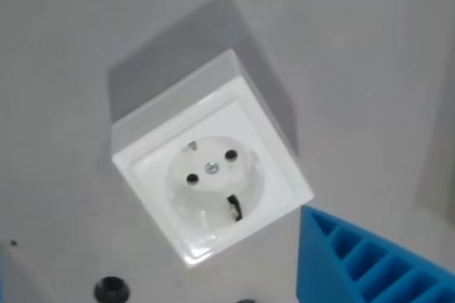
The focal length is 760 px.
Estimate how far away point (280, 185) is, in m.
0.307
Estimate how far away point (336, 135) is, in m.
0.348
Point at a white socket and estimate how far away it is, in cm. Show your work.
Location: (204, 156)
Edges: (165, 92), (250, 234)
Size in the image = sqrt((250 - 165)^2 + (234 - 92)^2) = 165 px
Actual size ≈ 7.2 cm
Depth = focal length * actual size / size in the image = 760 * 7.2 / 165 = 33.2 cm
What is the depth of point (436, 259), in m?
0.374
